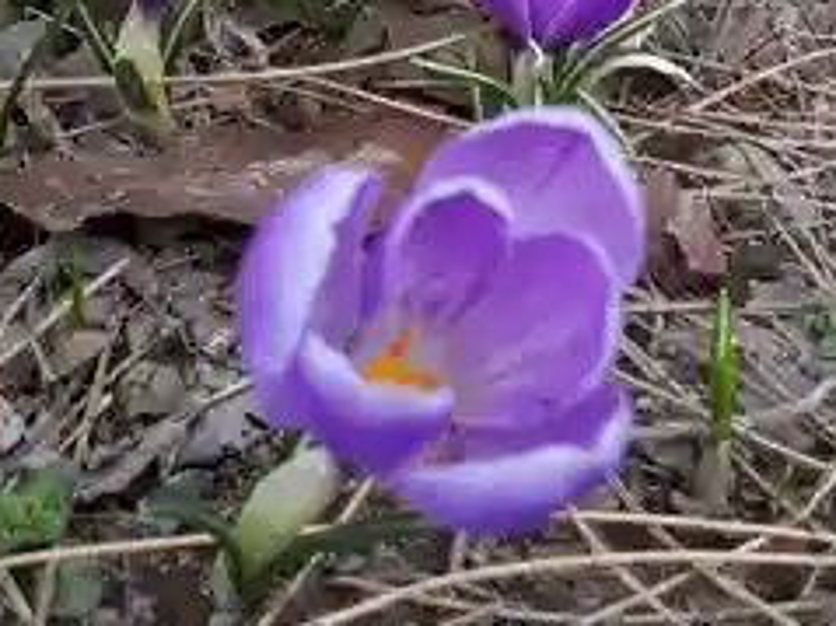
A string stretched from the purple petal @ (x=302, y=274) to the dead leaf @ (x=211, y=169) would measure 13.1 cm.
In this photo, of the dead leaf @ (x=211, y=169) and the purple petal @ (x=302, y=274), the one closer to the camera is the purple petal.
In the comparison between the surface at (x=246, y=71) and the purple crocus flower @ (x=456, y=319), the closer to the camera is the purple crocus flower @ (x=456, y=319).
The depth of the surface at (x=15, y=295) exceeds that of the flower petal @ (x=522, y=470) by 11.0 cm.
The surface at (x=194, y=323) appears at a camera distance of 43.6 cm.
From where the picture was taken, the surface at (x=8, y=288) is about 43.7 cm away.
